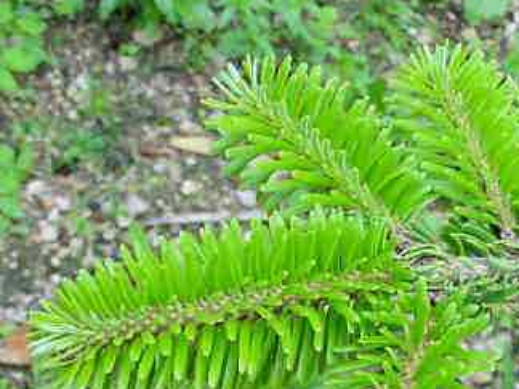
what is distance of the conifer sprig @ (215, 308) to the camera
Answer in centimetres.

About 33.7 cm.

